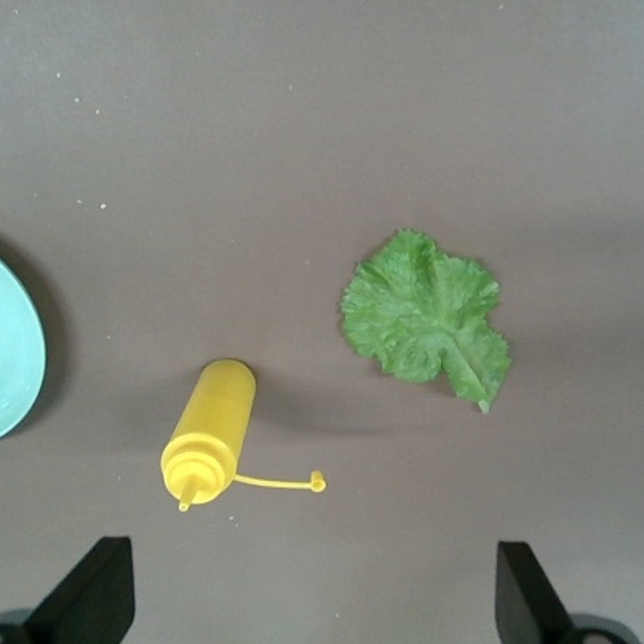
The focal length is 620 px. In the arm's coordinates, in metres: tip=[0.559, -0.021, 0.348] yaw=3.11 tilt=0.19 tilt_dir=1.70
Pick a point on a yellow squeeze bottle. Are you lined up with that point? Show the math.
Yellow squeeze bottle: at (211, 432)
Where the gripper would land: (329, 274)
Offset right in the image ≈ -0.078 m
Offset up in the image ≈ -0.074 m
Image right, in the arm's axes = (cos(yaw), sin(yaw)) = (cos(3.11), sin(3.11)) = (-1.000, 0.032)
Image up, in the arm's axes = (-sin(yaw), cos(yaw)) = (-0.032, -1.000)
Move = offset right × image right + offset up × image up = -0.078 × (-1.000, 0.032) + (-0.074) × (-0.032, -1.000) = (0.080, 0.072) m
Goal = tip + move = (0.559, -0.021) + (0.080, 0.072) = (0.639, 0.051) m
Distance to move = √(0.080² + 0.072²) = 0.108 m
Lined up (within 0.02 m)? 0.108 ≥ 0.02, so no
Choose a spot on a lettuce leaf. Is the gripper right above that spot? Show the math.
Lettuce leaf: at (422, 320)
Where the gripper would land: (329, 274)
Offset right in the image ≈ 0.073 m
Offset up in the image ≈ -0.036 m
Image right, in the arm's axes = (cos(yaw), sin(yaw)) = (cos(3.11), sin(3.11)) = (-1.000, 0.032)
Image up, in the arm's axes = (-sin(yaw), cos(yaw)) = (-0.032, -1.000)
Move = offset right × image right + offset up × image up = 0.073 × (-1.000, 0.032) + (-0.036) × (-0.032, -1.000) = (-0.072, 0.038) m
Goal = tip + move = (0.559, -0.021) + (-0.072, 0.038) = (0.487, 0.017) m
Distance to move = √((-0.072)² + 0.038²) = 0.081 m
Lined up (within 0.02 m)? 0.081 ≥ 0.02, so no
